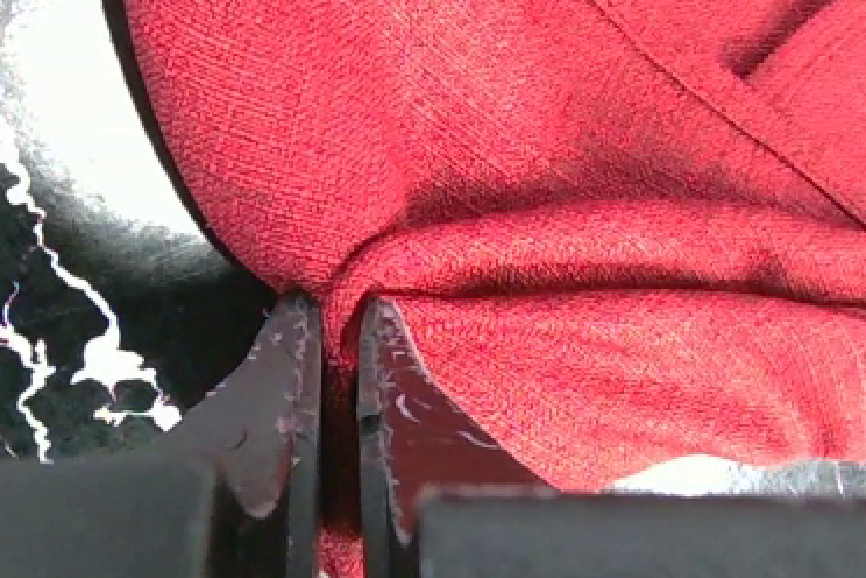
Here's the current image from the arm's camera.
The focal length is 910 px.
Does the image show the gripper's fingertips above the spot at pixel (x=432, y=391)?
yes
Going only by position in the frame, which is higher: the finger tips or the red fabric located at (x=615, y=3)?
the red fabric located at (x=615, y=3)
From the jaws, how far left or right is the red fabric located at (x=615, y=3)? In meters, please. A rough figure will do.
0.05 meters right
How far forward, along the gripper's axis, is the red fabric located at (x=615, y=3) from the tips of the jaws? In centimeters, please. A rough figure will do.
5 centimeters
